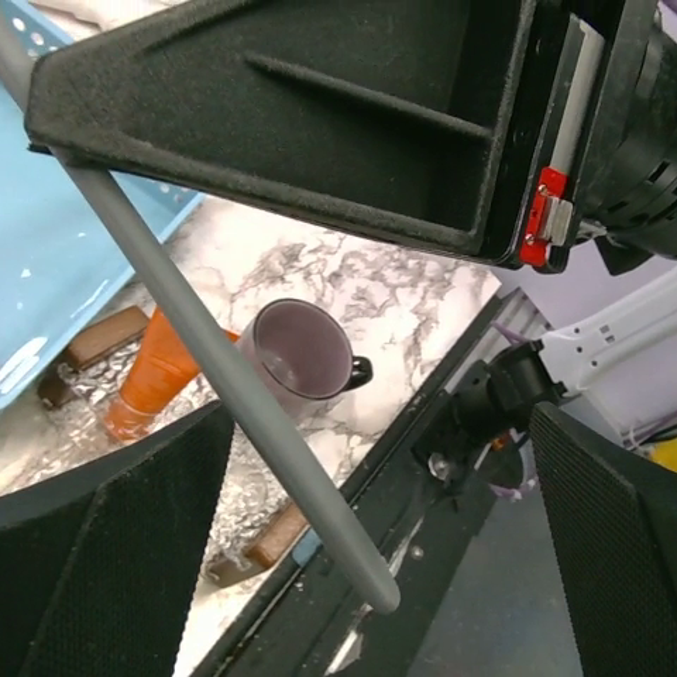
Prompt: If you were aiming the camera, would you swing it left or right to put the tray at column 38, row 267 dead centre?
Options: right | left
Response: left

Prompt: A hand reaching in from which edge of the photo is less likely to knock the tray at column 38, row 267, left or right?
Options: left | right
Response: right

